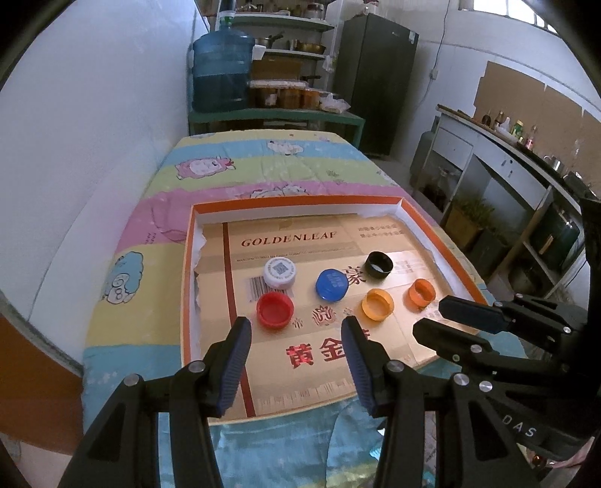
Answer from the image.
1. I'd like the distance from the camera to the point at (375, 176).
approx. 45.0 centimetres
2. What depth does the camera see the point at (450, 196) at?
approx. 123.7 centimetres
3. I'm checking: the point at (363, 395) further than 3.6 centimetres from the camera? Reply YES or NO.
YES
4. Please compare the point at (249, 79) and the point at (384, 389) and say which is nearer to the camera.
the point at (384, 389)
